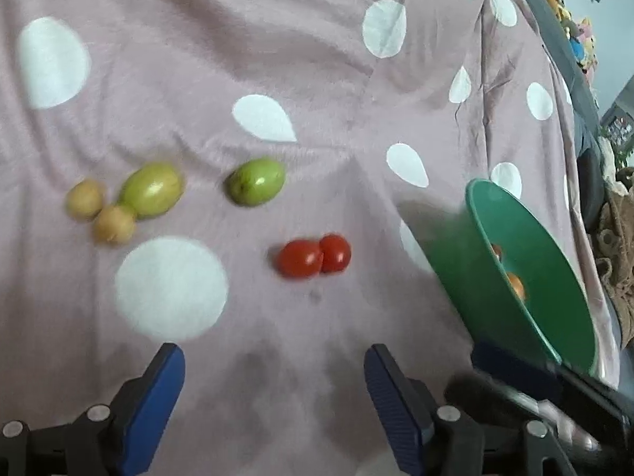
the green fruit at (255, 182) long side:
47 millimetres.
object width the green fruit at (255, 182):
33 millimetres.
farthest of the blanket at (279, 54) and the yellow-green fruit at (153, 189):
The blanket.
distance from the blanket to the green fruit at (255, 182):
138 millimetres.
